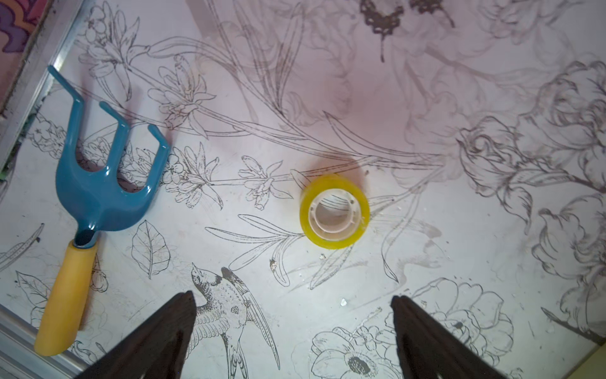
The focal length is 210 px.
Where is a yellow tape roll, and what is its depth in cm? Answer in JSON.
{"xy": [331, 182], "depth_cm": 14.1}
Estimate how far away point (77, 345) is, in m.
0.201
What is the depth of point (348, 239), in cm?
14.5
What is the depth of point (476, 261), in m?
0.164
